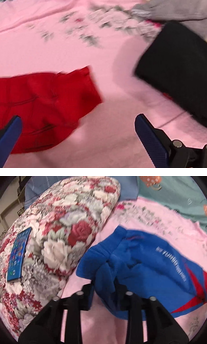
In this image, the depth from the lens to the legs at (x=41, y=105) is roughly 169 mm.
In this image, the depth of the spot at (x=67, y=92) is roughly 170 mm.
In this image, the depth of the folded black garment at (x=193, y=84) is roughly 191 mm.
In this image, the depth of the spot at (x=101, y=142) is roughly 171 mm.
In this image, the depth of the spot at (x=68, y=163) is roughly 147 mm.
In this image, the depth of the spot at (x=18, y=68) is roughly 229 mm.
